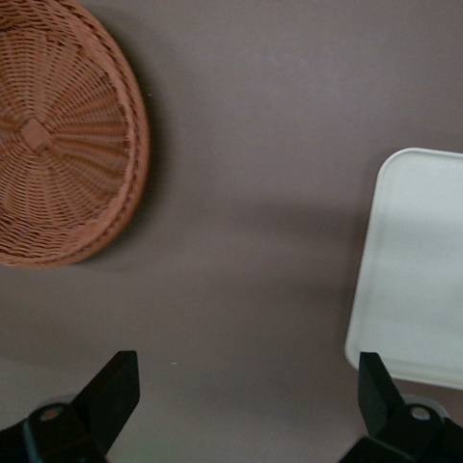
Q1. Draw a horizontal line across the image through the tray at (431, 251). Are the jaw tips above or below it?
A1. Below.

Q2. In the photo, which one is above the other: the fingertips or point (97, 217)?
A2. Point (97, 217).

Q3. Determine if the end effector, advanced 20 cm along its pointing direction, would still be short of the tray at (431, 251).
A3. Yes.

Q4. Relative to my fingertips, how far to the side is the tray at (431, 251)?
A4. 180 mm right.

